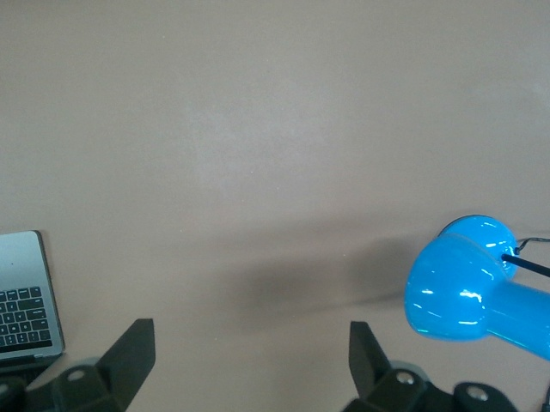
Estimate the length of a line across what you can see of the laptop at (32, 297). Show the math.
True size ≈ 24.6 cm
Edge pixels: (32, 231), (32, 380)
Size in the image = 380 - 231 = 149 px
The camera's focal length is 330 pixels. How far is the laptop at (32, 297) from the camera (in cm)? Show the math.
Distance = focal length · true size / size in the image = 330 · 24.6 / 149 = 54.5 cm
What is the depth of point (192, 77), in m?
0.514
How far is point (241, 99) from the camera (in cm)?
51.8
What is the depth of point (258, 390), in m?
0.570
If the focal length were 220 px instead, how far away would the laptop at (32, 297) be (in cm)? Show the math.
Distance = focal length · true size / size in the image = 220 · 24.6 / 149 = 36.3 cm
